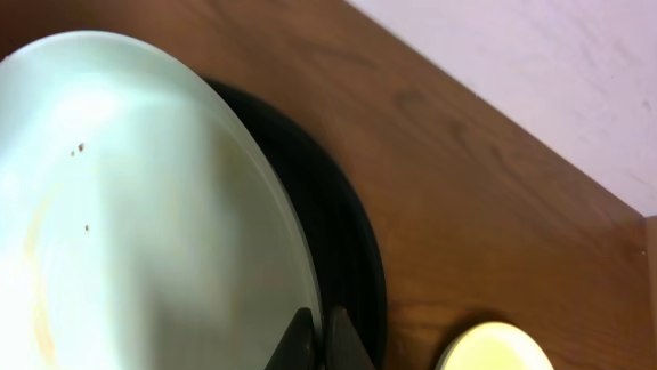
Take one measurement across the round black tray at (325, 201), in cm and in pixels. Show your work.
Actual size ≈ 24.3 cm
Edges: (264, 102), (385, 343)
Size in the image = sqrt((385 - 264)^2 + (343 - 102)^2) = 270 px
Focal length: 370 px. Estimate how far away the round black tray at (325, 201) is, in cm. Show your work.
Depth = focal length * actual size / size in the image = 370 * 24.3 / 270 = 33.3 cm
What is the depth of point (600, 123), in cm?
50.7
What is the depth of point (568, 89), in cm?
47.4
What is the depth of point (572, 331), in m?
0.48
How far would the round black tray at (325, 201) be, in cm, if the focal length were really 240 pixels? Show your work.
Depth = focal length * actual size / size in the image = 240 * 24.3 / 270 = 21.6 cm
